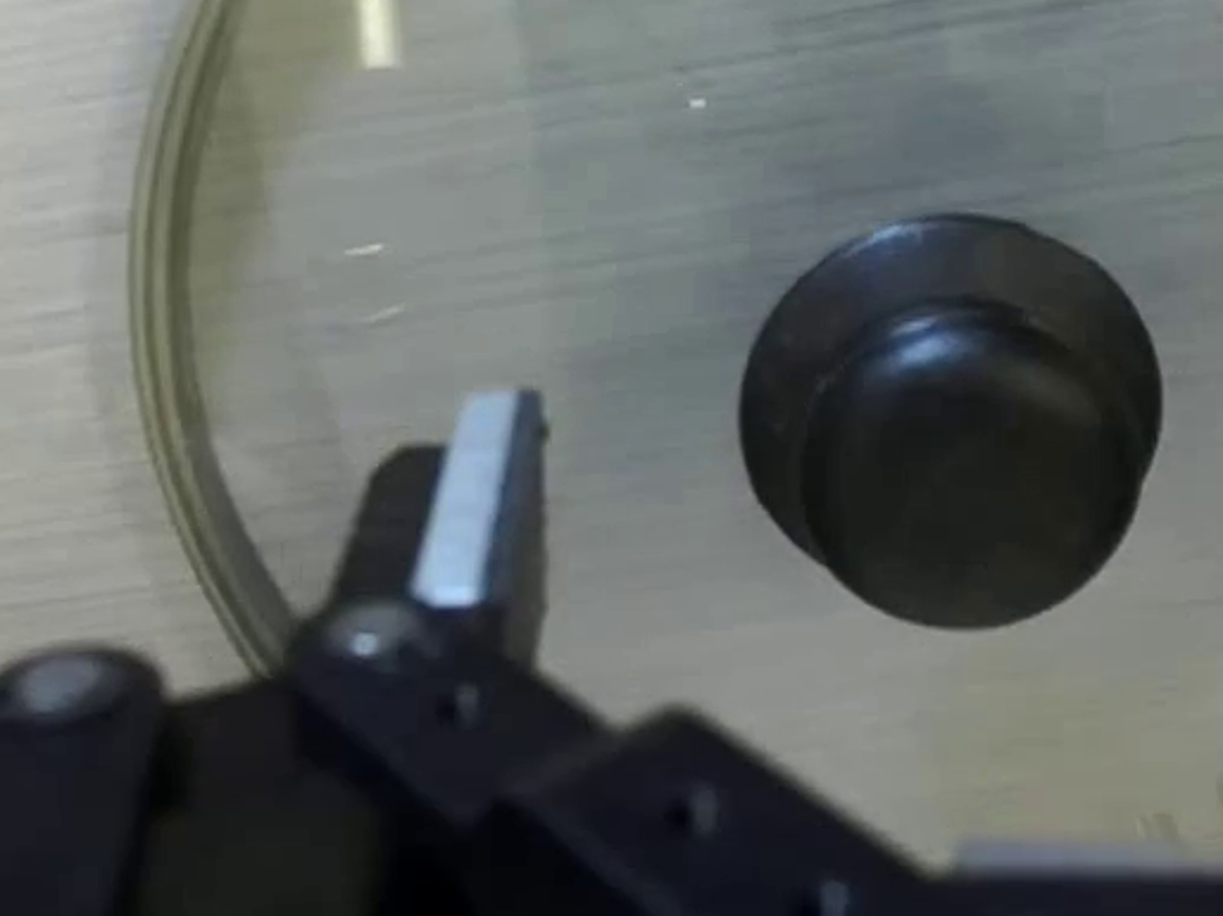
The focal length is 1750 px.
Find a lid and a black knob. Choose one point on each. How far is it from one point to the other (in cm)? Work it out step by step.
Lid: at (952, 51), depth ≈ 26.8 cm
Black knob: at (952, 367), depth ≈ 23.0 cm
Gap in the image plane ≈ 4.7 cm
Depth gap = 26.8 - 23.0 = 3.8 cm
Total distance = √(gap in the image plane² + depth gap²) = √(4.7² + 3.8²) = 6.0 cm
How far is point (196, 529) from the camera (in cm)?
29.1
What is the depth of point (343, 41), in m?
0.271
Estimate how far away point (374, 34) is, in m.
0.270
